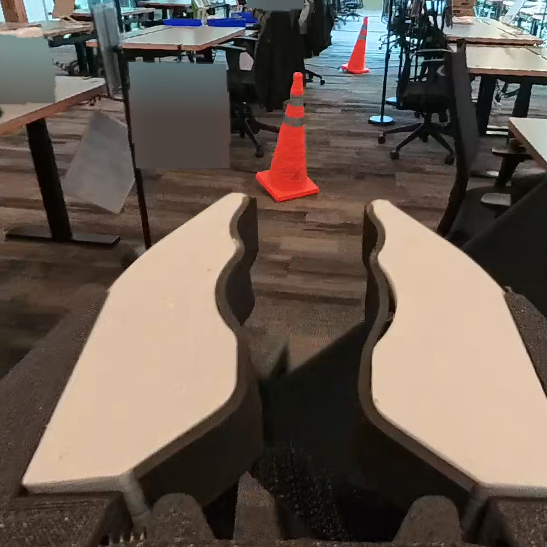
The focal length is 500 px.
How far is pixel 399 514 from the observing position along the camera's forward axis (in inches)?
12.62

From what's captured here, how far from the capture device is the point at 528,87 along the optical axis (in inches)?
109.07

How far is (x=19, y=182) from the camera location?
3.119 meters

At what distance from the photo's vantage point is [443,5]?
403.1cm

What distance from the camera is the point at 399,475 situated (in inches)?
2.83

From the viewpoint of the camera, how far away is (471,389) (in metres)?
0.074

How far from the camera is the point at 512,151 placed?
177.7 centimetres

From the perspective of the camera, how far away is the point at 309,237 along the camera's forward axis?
2.471 m

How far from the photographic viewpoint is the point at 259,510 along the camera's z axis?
1269 millimetres
